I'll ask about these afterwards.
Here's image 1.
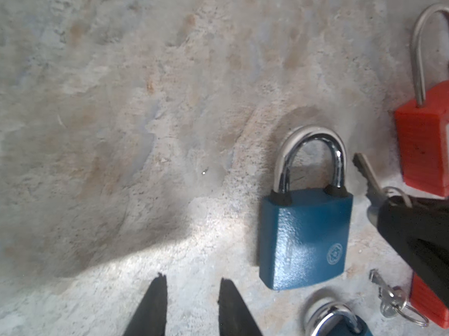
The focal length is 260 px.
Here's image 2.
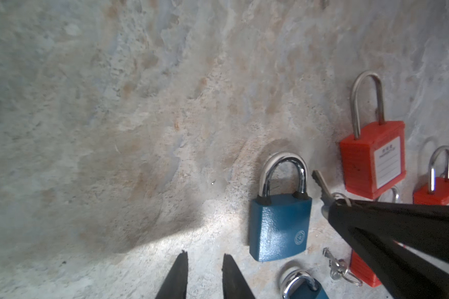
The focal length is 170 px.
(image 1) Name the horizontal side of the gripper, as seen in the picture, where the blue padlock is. Right
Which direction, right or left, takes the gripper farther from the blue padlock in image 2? Left
